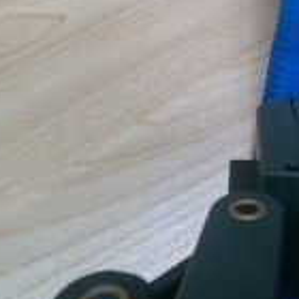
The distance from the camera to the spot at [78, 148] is 14.2 cm.
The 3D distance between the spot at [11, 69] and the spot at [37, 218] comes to 5.0 cm.
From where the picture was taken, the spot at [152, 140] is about 14.1 cm away.
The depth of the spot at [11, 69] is 15.5 cm.
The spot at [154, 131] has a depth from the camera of 14.2 cm.
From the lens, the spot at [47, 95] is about 15.0 cm away.
